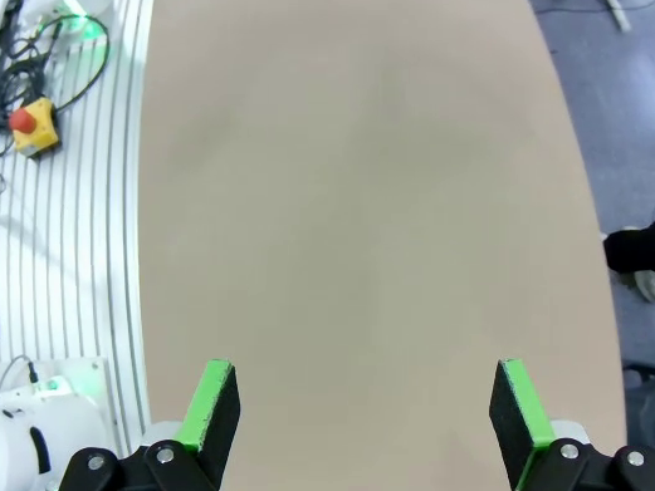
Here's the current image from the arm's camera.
excess range of the point at (126, 200) relative to the point at (363, 170) (inches) = 5.1
measured depth of the point at (512, 281) (inches) = 20.7
camera depth of the point at (200, 221) (inches) = 20.9
the point at (29, 462) or the point at (404, 140) in front = point at (29, 462)
range to the point at (563, 328) (inches) = 20.3
measured distance the point at (512, 281) to the point at (29, 462) (inches) = 24.3
